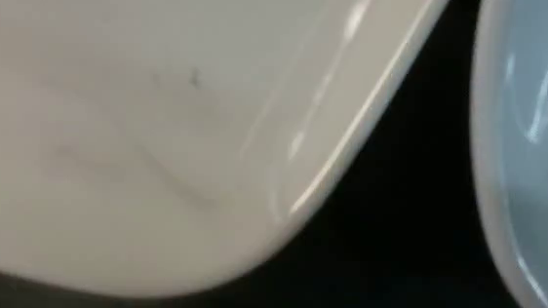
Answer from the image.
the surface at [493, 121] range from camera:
0.17 meters
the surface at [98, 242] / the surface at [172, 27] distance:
0.05 meters
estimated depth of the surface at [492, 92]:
0.17 meters
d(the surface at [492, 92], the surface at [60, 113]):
0.08 meters
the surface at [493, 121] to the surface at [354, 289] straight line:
0.05 meters
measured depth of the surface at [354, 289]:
0.20 meters
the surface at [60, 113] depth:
0.18 meters
